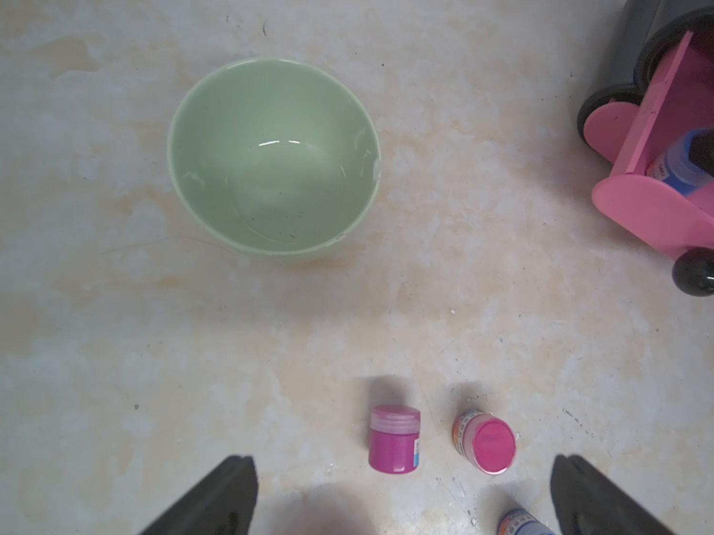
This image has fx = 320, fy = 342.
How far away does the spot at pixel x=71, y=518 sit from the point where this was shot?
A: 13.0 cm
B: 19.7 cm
B
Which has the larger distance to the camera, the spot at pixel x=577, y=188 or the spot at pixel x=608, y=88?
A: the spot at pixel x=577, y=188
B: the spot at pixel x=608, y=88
A
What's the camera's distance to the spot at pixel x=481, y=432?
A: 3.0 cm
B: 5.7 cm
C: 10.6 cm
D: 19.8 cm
D
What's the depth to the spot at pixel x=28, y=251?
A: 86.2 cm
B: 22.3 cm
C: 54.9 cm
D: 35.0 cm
B
